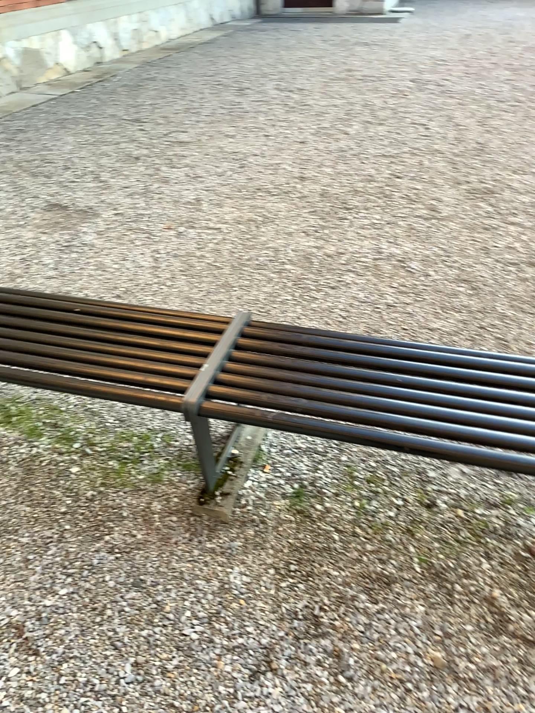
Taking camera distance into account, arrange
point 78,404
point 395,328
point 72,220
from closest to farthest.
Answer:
1. point 78,404
2. point 395,328
3. point 72,220

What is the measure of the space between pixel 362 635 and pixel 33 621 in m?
0.91

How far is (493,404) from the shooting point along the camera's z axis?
5.40ft

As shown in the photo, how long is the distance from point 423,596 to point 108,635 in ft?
2.89

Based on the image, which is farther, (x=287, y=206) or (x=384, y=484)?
(x=287, y=206)

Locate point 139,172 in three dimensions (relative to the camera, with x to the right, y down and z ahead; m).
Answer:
(-1.08, -1.49, 5.00)

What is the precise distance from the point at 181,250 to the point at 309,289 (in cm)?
95

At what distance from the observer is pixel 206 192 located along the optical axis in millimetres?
4562

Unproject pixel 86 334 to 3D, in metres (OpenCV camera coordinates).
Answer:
(-0.61, -0.05, 2.00)

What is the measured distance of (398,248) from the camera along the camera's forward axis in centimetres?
362

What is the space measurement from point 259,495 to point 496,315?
1642 mm

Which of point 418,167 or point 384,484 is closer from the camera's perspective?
point 384,484

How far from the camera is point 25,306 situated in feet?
7.20

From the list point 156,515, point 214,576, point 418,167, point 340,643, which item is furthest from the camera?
point 418,167

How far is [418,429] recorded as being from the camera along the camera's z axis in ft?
5.14

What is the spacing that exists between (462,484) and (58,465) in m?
1.43

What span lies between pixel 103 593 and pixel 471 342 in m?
1.90

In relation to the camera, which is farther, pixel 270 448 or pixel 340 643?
pixel 270 448

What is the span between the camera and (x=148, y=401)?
1689 mm

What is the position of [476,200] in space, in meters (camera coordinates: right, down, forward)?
(1.51, -1.06, 4.23)

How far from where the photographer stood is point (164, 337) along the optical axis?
1966 millimetres

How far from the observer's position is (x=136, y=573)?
5.77ft

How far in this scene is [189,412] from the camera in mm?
1678
